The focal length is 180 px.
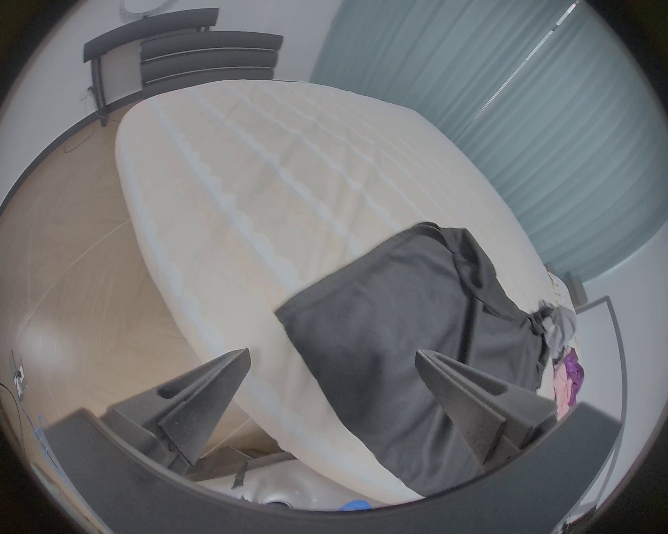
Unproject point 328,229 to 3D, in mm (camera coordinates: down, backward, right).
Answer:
(-37, -179, -5)

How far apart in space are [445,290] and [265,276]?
0.665ft

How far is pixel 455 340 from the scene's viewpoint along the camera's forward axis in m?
0.175

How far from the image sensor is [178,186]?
13.7cm

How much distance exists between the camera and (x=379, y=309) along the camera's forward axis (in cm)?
15.6

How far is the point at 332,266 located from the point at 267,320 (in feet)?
0.238

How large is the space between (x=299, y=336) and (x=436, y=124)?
173.3 centimetres

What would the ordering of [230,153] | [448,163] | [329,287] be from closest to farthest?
[329,287] < [230,153] < [448,163]

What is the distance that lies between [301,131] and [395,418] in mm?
377

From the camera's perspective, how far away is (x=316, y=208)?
0.185 metres

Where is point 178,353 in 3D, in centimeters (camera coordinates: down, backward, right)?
(7.0, -10.9, -12.5)

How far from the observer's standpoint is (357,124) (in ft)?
1.109

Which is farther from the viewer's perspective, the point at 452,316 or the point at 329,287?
the point at 452,316

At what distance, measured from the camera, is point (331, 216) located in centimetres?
18.8

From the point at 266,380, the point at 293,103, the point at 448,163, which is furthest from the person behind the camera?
the point at 448,163

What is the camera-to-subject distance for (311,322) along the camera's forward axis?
5.14 inches

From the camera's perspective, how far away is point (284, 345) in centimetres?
12.4

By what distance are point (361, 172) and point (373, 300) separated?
19.2cm

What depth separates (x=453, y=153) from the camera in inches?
26.12

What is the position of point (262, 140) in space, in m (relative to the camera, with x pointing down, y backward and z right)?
(-0.170, -0.203, -0.095)

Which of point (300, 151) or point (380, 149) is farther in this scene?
point (380, 149)

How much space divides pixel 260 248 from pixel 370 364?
5.18 inches

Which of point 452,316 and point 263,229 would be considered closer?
point 263,229
